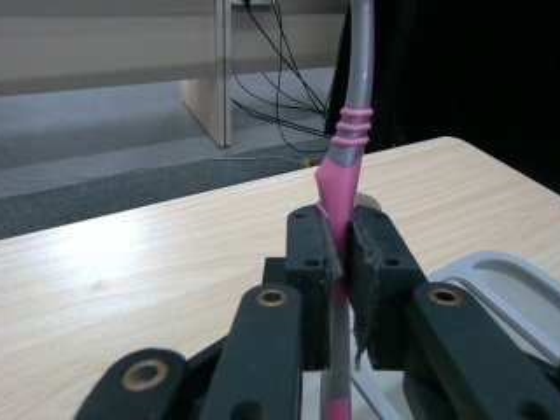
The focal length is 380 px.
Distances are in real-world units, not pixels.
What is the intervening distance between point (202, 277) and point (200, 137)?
1.560 metres

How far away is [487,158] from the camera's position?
51.1 cm

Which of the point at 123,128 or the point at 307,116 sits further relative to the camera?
the point at 307,116

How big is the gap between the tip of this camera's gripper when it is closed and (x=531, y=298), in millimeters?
127

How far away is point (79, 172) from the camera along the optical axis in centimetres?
150.2

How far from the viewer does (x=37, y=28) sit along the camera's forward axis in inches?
47.16

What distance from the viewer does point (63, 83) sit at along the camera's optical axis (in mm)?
1313

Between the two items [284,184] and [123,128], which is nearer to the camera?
[284,184]

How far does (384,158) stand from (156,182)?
1175 millimetres

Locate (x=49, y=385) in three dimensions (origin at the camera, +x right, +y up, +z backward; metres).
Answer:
(-0.137, -0.106, -0.235)

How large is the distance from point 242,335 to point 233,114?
6.582 feet

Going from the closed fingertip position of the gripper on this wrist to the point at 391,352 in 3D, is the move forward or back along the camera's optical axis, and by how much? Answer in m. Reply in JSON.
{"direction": "back", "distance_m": 0.036}

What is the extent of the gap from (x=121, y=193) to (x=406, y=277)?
1.480 m

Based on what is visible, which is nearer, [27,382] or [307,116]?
[27,382]

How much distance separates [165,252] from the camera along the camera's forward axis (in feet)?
1.084

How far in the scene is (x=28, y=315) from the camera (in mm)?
272

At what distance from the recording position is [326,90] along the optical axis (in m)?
2.021

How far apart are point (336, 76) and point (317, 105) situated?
518 mm

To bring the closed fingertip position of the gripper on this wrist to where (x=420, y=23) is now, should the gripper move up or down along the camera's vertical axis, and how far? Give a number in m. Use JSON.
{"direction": "up", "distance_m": 0.531}

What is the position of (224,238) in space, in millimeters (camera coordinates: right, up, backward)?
(-49, -26, -349)

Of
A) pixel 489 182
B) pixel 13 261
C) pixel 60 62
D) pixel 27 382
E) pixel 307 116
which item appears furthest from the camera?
pixel 307 116

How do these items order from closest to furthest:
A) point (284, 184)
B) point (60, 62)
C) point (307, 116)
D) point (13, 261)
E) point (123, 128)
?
1. point (13, 261)
2. point (284, 184)
3. point (60, 62)
4. point (123, 128)
5. point (307, 116)

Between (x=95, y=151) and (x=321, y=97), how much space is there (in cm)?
112.3

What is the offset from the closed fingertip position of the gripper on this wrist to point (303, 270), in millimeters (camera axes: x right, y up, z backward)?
(-12, -4, 37)

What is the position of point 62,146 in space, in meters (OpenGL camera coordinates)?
(-0.905, 0.267, -1.639)

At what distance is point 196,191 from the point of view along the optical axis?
1474 mm

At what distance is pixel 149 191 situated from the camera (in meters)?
1.453
